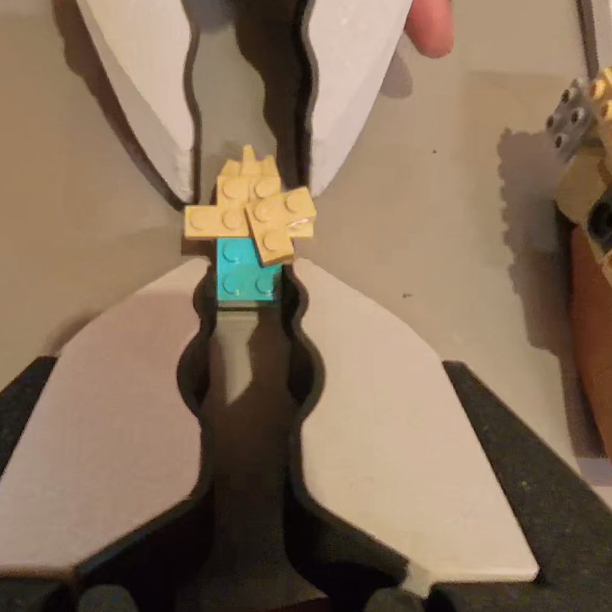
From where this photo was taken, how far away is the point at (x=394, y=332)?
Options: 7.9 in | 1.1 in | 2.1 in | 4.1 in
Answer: 4.1 in
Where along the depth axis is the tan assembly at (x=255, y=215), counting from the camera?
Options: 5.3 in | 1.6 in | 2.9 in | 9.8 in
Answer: 5.3 in
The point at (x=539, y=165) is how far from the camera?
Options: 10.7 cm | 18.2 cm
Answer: 18.2 cm
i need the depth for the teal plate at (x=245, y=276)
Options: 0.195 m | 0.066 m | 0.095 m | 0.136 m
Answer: 0.136 m
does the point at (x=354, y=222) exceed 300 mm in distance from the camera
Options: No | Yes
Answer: No
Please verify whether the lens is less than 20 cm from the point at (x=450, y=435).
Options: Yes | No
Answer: Yes
